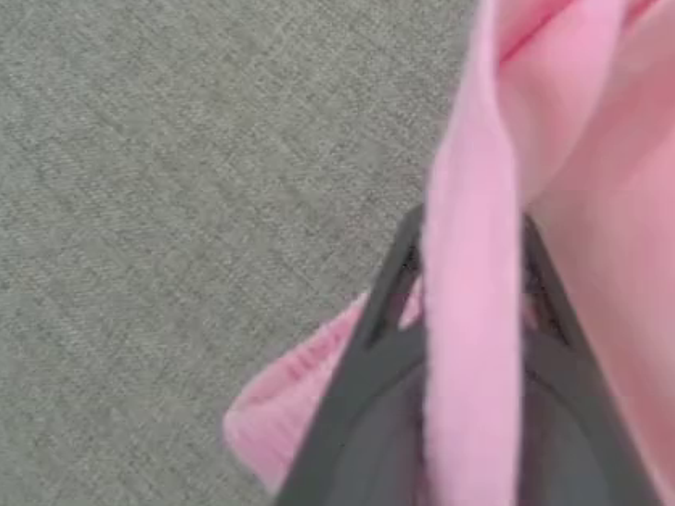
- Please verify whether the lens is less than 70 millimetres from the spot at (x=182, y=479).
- no
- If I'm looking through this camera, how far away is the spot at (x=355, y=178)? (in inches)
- 6.0 inches
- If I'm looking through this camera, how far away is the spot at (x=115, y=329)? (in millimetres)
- 168 millimetres
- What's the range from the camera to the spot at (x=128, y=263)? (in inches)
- 6.6 inches
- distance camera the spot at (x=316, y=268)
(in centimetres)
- 15.5 centimetres
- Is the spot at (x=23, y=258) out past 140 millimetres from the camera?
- yes
